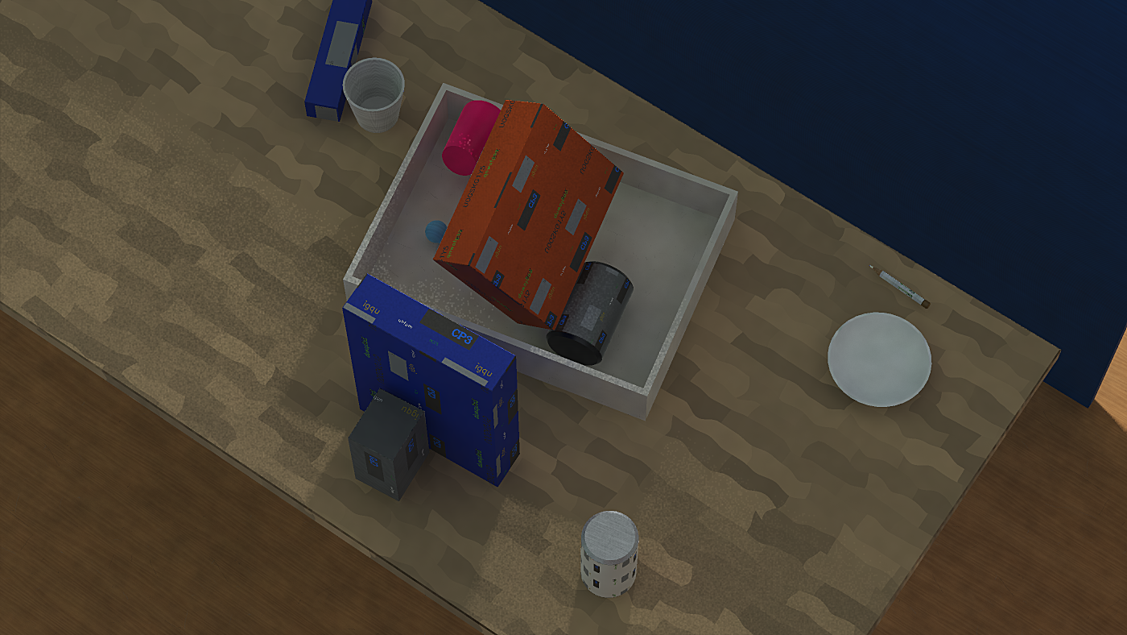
The depth at the box at x=529, y=214 is 3.14 metres.
In this photo, of the ball at x=435, y=231 and the spot at x=958, y=606, the more distant one is the spot at x=958, y=606.
The spot at x=620, y=328 appears at a camera distance of 3.27 metres.
The 3D distance between the box at x=529, y=214 and the ball at x=435, y=231 comes to 0.20 metres.
In this image, the depth of the spot at x=556, y=267 is roughly 3.19 metres.
Taking depth into account, the spot at x=958, y=606 and the cup at x=374, y=93 are 1.25 metres apart.
The depth of the cup at x=374, y=93 is 3.41 metres.
A straight line from the spot at x=556, y=267 to the spot at x=549, y=258 would be 0.02 metres long.
